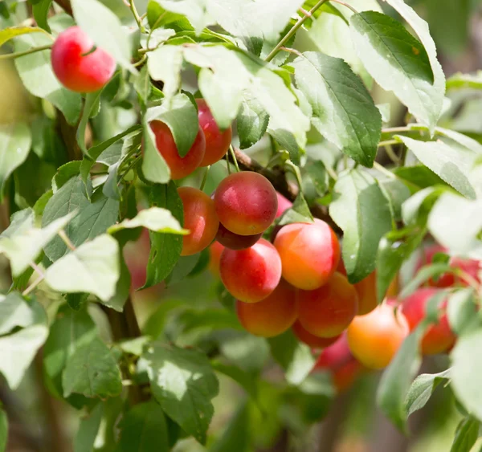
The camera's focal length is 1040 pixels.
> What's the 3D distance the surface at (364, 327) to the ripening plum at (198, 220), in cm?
Around 18.0 centimeters.
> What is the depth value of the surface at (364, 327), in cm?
Around 63.2 centimeters.
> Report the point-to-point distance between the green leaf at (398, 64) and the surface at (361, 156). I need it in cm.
Around 4.7 centimeters.
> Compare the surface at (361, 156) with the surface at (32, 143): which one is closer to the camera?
The surface at (361, 156).
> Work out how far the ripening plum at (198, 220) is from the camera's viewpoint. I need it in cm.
Around 49.3 centimeters.
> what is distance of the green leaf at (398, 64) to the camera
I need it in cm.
Around 49.5 centimeters.
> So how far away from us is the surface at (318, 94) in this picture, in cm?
Around 49.9 centimeters.
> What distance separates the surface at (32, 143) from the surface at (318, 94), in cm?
Around 19.8 centimeters.
